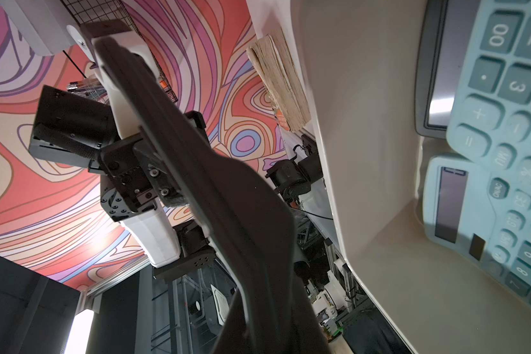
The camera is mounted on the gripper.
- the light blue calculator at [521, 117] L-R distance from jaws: 0.140 m right
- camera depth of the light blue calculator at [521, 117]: 0.123 m
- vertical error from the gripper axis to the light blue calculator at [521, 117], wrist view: 0.057 m up
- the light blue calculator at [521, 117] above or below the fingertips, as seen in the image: above
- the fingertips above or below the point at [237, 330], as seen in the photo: above
